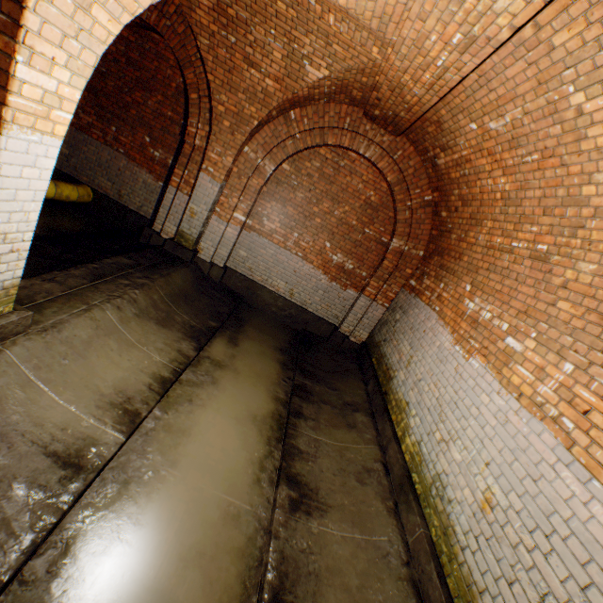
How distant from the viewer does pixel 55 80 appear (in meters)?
2.04

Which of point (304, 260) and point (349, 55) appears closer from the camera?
point (349, 55)

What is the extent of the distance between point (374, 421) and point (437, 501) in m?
1.69

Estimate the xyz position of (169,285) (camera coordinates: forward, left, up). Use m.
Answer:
(5.45, 2.39, 0.30)

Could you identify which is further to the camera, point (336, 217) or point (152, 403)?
point (336, 217)

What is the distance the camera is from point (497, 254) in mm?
3959

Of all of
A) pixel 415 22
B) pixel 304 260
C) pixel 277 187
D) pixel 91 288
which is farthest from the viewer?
pixel 304 260

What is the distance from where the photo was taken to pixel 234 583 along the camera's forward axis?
97.7 inches

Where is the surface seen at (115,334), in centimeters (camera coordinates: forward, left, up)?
(383, 237, -43)

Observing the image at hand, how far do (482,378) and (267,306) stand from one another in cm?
515

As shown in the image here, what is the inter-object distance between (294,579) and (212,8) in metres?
7.11

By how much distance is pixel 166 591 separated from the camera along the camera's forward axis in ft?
7.32

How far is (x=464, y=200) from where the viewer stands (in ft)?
15.9

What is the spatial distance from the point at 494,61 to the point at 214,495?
5.00 meters

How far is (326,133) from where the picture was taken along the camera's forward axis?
6141 millimetres

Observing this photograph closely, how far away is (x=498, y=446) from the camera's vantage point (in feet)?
9.32

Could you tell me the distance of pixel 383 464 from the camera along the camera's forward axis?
4.00 meters

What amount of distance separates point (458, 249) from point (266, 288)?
4.28 m

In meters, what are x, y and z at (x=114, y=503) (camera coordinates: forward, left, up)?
(2.54, 1.57, -1.70)

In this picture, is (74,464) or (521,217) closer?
(74,464)

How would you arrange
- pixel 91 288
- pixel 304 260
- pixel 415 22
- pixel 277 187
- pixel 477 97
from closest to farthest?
1. pixel 415 22
2. pixel 477 97
3. pixel 91 288
4. pixel 277 187
5. pixel 304 260

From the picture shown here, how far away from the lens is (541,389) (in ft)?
8.89

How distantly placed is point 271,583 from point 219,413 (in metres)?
1.91
